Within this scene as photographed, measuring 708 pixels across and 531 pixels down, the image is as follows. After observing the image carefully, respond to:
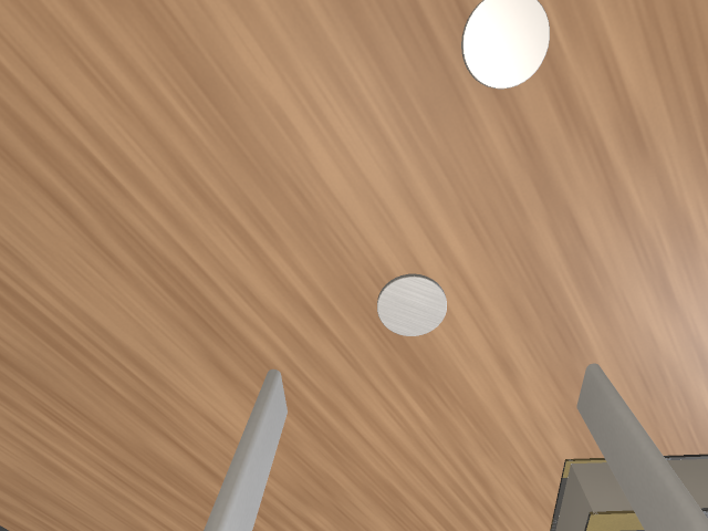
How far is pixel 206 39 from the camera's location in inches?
3.84

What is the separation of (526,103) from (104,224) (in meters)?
0.12

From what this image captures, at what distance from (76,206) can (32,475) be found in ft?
0.40

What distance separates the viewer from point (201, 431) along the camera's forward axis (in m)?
0.15

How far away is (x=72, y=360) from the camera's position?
0.471 feet

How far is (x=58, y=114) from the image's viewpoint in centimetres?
10.8

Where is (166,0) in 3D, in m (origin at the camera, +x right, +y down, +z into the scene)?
(-0.042, -0.060, 0.095)

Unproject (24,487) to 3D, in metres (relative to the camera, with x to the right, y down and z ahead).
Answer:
(-0.131, 0.089, 0.175)

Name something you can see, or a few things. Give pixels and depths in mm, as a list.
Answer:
- coin (412, 304): 122 mm

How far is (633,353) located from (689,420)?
43 millimetres

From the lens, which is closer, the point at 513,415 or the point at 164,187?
the point at 164,187

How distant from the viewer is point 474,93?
9.6cm

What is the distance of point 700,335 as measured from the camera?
0.12 m

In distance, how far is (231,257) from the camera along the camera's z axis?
0.12 m

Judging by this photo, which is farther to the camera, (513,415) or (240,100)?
(513,415)

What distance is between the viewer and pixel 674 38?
0.09 m

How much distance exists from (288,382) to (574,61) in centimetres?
12.8
